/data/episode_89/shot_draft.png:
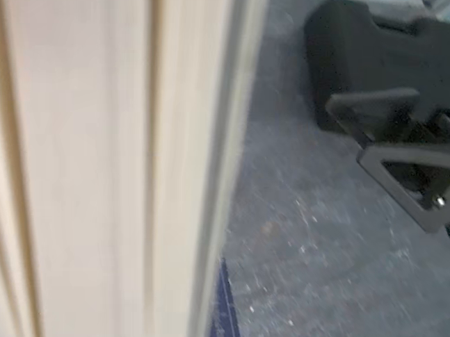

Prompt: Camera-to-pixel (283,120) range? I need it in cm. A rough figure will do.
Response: It's 76 centimetres away.

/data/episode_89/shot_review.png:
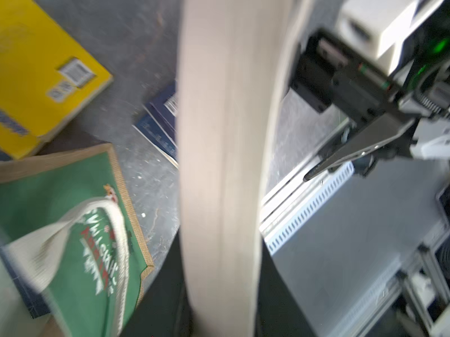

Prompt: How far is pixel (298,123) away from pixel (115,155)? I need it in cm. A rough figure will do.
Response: Roughly 41 centimetres.

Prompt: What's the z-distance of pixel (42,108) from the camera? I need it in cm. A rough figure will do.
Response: Approximately 27 centimetres.

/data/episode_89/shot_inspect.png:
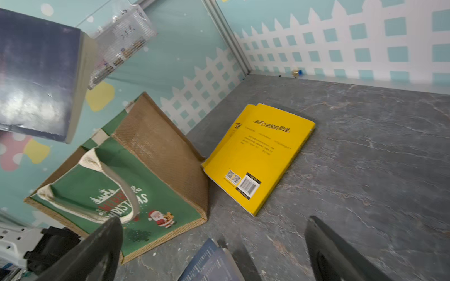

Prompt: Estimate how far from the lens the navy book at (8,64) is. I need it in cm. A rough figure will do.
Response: Maybe 20 centimetres.

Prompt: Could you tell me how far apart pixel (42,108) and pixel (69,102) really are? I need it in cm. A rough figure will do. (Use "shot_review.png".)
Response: ~4 centimetres

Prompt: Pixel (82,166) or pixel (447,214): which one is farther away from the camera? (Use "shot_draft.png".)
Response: It would be pixel (447,214).

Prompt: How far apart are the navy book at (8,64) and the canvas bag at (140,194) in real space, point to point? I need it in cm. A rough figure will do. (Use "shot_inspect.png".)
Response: I get 26 centimetres.

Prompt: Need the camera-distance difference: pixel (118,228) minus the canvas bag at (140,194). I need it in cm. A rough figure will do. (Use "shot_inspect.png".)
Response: About -26 centimetres.

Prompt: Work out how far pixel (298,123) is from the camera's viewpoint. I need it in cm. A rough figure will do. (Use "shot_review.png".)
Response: 47 centimetres or so.

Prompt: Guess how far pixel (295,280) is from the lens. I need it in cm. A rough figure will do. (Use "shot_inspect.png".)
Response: Close to 26 centimetres.

